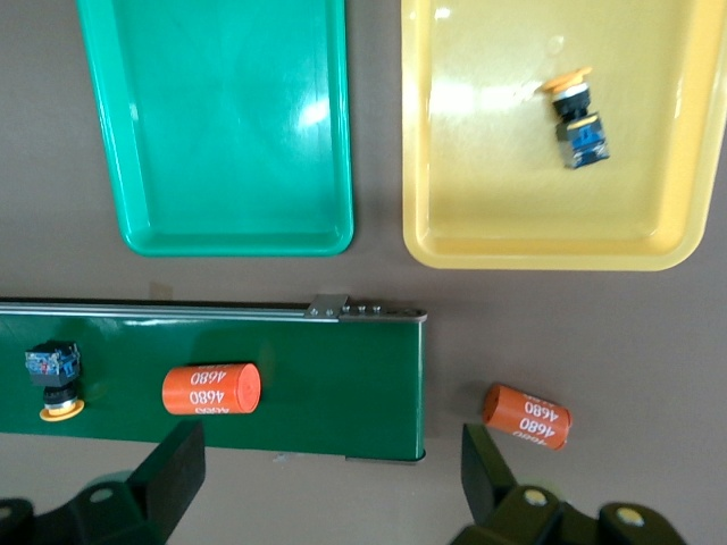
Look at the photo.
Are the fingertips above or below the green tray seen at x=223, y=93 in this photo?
below
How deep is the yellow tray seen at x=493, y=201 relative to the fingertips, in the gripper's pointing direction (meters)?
0.274 meters
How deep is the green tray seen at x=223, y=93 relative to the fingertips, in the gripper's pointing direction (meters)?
0.296 meters
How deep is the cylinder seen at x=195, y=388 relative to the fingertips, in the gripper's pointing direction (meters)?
0.255 meters
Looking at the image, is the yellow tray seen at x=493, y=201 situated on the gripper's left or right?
right
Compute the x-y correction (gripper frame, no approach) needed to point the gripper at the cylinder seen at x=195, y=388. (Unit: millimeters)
left 152 millimeters; down 81 millimeters
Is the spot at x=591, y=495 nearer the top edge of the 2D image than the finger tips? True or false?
false
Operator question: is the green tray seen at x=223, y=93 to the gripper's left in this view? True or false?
true
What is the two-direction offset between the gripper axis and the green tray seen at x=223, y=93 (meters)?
left 0.128 meters; up 0.206 meters
